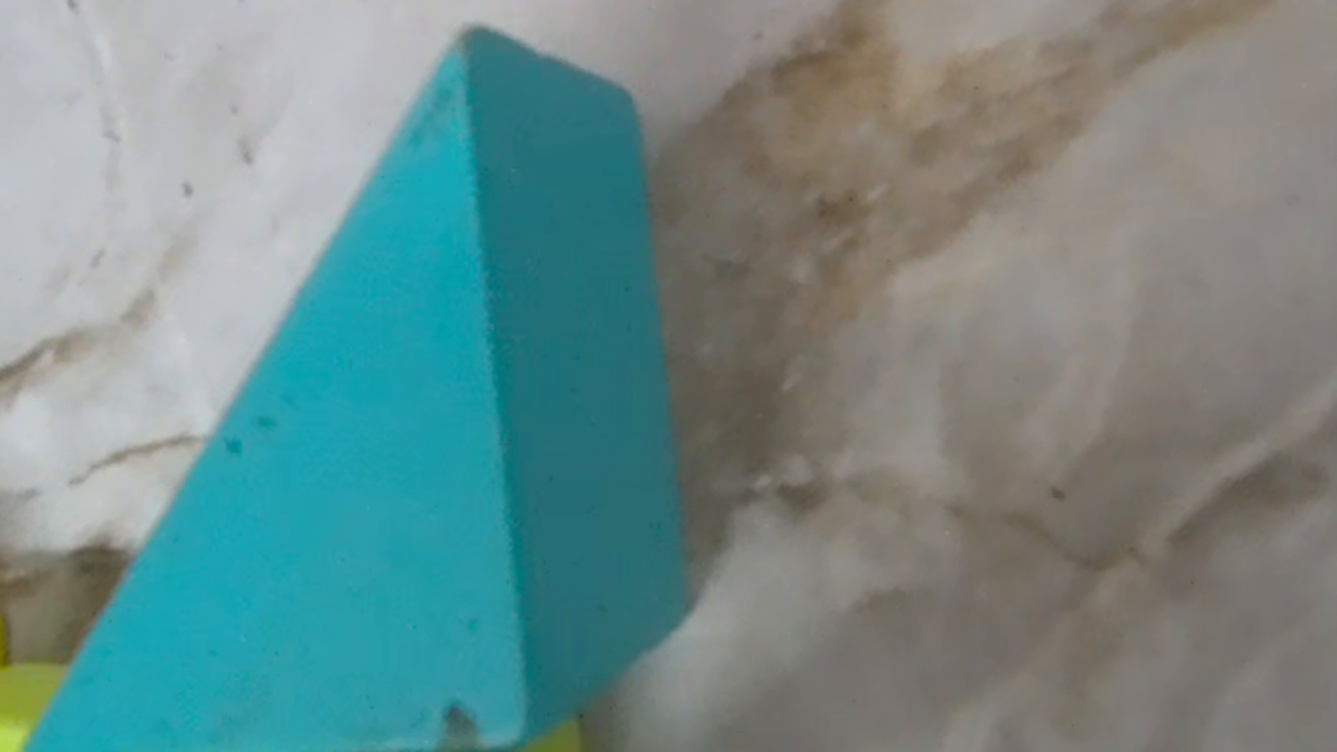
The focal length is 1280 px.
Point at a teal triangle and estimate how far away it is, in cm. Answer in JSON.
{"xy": [411, 565], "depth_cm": 7.8}
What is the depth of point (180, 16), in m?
0.119
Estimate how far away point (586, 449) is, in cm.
8.7
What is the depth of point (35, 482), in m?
0.124
